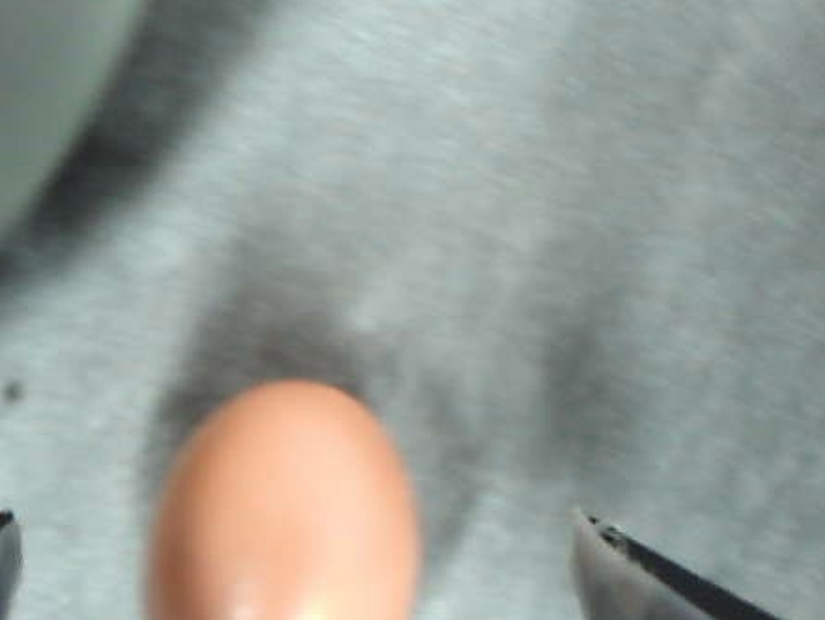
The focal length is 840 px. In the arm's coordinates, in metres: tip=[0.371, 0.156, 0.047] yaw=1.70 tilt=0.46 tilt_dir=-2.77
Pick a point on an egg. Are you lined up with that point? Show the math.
Egg: pixel (286, 544)
Where the gripper would land: (318, 574)
Gap right in the picture ≈ -0.004 m
Gap up in the picture ≈ 0.006 m
Picture right, in the arm's axes = (cos(yaw), sin(yaw)) = (cos(1.70), sin(1.70)) = (-0.129, 0.992)
Picture up, in the arm's axes = (-sin(yaw), cos(yaw)) = (-0.992, -0.129)
Move = gap right × picture right + gap up × picture up = -0.004 × (-0.129, 0.992) + 0.006 × (-0.992, -0.129) = (-0.005, -0.005) m
Goal = tip + move = (0.371, 0.156) + (-0.005, -0.005) = (0.366, 0.151) m
Distance to move = √((-0.005)² + (-0.005)²) = 0.007 m
Lined up (within 0.02 m)? 0.007 < 0.02, so yes
